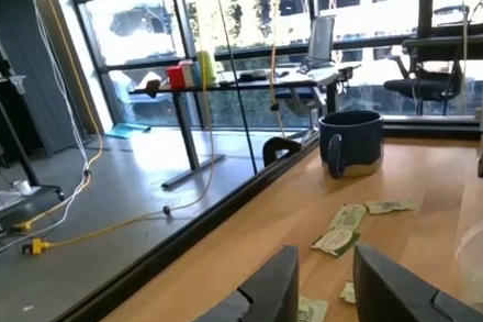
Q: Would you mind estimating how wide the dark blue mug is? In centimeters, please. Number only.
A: 10.2
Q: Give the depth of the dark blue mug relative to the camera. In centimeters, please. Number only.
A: 53.6
